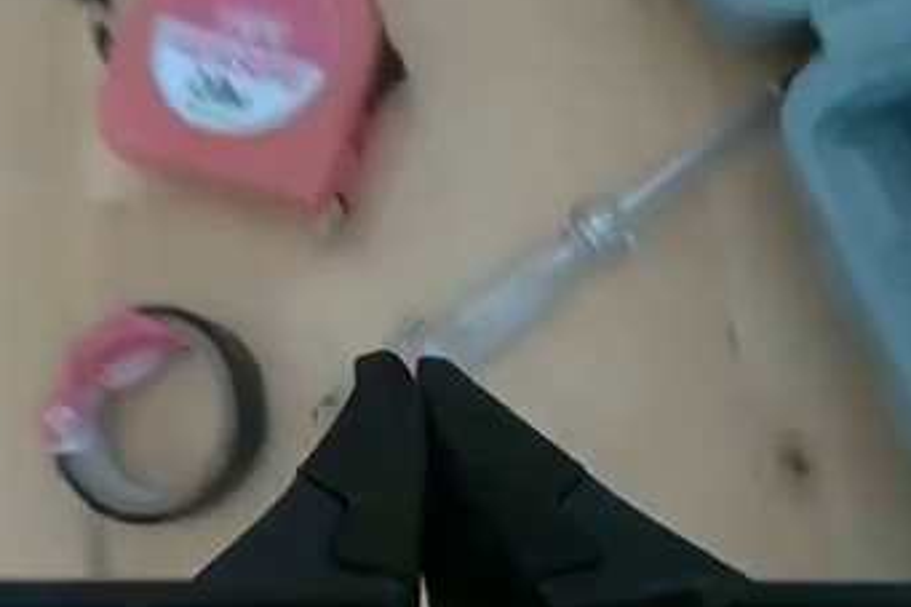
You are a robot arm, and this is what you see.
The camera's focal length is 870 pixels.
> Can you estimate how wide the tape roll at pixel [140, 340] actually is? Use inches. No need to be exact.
roughly 2in
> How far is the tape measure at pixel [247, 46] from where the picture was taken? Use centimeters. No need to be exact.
It's roughly 18cm from the lens.
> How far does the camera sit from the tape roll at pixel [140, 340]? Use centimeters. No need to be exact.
Roughly 18cm.
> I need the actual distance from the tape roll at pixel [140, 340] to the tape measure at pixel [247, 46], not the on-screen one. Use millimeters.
Close to 64mm.
